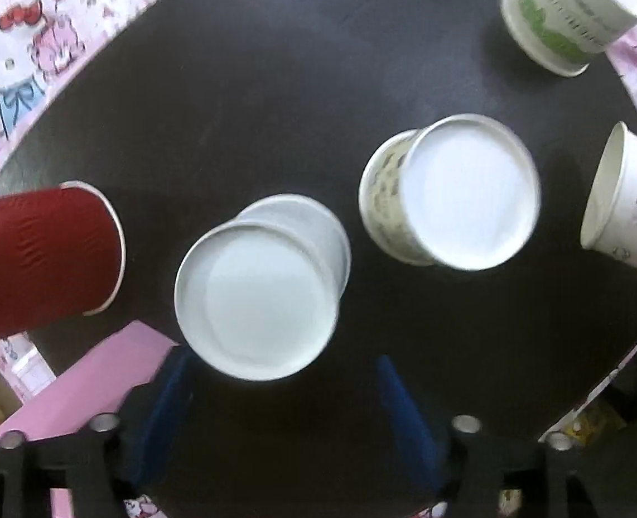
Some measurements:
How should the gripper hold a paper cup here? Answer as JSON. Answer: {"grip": "light, around the sides", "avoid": "squeezing hard, since paper can crush"}
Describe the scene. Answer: Several disposable cups are spread over a dark surface, seen from above. Parts of a pink and white cartoon-print covering show around the edges. Two dark gripper fingers with blue parts reach in from the bottom.
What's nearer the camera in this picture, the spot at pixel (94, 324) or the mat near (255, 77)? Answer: the mat near (255, 77)
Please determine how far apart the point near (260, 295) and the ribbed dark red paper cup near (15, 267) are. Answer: approximately 4.3 inches
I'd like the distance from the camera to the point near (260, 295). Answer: approximately 4.1 inches
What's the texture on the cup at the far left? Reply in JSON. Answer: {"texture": "ribbed"}
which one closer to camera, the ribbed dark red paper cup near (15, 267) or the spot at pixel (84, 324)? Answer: the ribbed dark red paper cup near (15, 267)
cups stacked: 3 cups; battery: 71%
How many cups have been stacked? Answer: 3 cups have been stacked.
